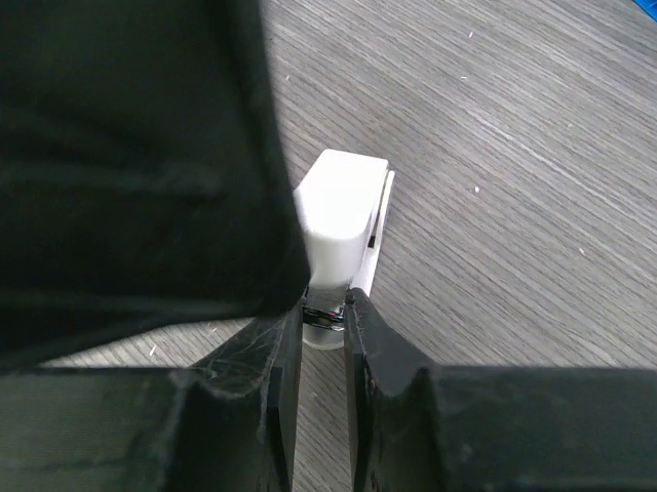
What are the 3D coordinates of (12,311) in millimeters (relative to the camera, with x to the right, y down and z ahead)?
(-36, 7, 50)

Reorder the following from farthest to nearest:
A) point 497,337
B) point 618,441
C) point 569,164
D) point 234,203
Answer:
point 569,164
point 497,337
point 234,203
point 618,441

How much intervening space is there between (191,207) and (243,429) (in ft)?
0.103

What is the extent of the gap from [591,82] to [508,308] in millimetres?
109

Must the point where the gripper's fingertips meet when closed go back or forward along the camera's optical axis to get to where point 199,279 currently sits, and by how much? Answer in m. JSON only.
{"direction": "back", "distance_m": 0.078}

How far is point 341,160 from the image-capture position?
5.61 inches

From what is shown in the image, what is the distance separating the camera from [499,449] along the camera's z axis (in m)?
0.031

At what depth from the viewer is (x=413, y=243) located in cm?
16.9

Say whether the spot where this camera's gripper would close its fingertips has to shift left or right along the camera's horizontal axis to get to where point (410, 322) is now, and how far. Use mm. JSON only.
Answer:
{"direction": "right", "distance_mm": 31}

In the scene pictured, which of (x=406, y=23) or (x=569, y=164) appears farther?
(x=406, y=23)

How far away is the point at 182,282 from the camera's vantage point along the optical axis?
0.069 meters

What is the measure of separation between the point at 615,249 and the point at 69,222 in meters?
0.177

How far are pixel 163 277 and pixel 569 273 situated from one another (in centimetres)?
14.8

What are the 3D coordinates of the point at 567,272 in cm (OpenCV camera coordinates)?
(8.8, 1.0, 16.2)

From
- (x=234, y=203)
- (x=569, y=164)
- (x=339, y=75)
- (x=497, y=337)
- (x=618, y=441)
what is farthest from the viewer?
(x=339, y=75)

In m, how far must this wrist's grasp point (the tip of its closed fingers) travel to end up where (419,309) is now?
0.037

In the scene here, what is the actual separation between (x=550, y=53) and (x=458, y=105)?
5.1cm

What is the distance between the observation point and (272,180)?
0.223 ft

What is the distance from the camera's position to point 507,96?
19.0cm

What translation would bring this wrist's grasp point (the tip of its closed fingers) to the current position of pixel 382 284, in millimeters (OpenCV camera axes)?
(22, -3, 15)

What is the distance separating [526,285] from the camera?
6.33 inches

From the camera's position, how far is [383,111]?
0.191 meters

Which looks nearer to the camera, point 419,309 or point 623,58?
point 419,309

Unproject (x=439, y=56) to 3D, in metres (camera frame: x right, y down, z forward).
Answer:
(0.050, -0.085, 0.199)

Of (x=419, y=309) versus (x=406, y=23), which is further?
(x=406, y=23)

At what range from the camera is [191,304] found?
0.073m

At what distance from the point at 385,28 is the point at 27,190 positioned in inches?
7.74
